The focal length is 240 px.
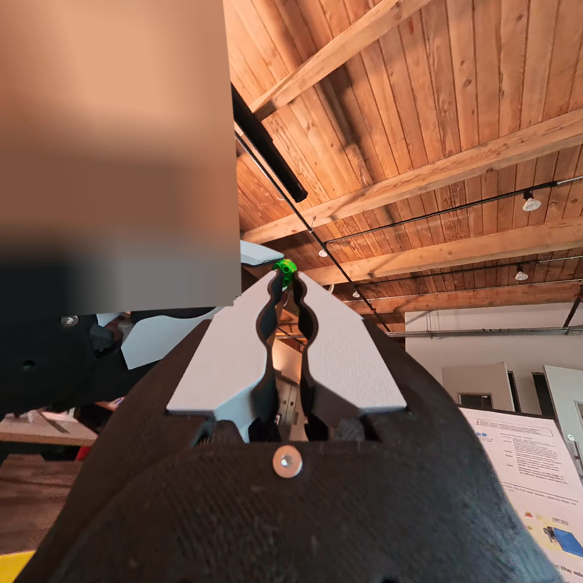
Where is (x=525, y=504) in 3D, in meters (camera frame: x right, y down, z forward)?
(0.382, 0.347, 0.399)

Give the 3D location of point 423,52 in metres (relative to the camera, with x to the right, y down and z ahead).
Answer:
(0.909, -1.654, 1.689)

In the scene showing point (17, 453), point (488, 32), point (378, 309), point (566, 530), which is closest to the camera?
point (566, 530)

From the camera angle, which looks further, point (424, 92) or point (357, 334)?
point (424, 92)

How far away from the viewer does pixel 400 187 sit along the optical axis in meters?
2.394

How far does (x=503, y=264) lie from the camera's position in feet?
10.765

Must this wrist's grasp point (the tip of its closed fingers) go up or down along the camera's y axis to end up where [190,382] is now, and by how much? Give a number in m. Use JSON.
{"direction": "down", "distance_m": 0.040}

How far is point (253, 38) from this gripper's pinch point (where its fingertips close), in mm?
2494

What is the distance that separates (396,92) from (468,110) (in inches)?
23.35

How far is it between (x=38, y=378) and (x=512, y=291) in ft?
15.861

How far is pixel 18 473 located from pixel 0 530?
1.270 metres

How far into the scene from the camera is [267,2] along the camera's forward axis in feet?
5.350

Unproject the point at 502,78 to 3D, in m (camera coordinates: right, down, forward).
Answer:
(1.490, -1.501, 1.724)

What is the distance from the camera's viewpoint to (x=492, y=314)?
413.7 cm

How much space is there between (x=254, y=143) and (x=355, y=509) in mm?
2399

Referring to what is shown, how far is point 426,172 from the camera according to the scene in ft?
7.560

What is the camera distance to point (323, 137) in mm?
2326

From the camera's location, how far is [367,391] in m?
0.068

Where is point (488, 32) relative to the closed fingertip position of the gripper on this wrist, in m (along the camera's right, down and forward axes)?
(1.252, -1.630, 1.400)

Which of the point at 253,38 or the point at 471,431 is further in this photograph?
the point at 253,38

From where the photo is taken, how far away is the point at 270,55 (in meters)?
1.870

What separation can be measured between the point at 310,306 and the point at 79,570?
84 millimetres

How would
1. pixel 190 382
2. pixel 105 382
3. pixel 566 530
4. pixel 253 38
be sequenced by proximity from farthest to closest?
1. pixel 253 38
2. pixel 566 530
3. pixel 105 382
4. pixel 190 382

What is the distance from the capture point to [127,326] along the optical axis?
0.136 meters

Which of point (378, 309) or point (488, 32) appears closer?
point (488, 32)

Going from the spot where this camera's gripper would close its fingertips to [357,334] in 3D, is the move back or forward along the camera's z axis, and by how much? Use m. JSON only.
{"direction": "back", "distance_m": 0.066}

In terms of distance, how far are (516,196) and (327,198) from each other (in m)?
1.887
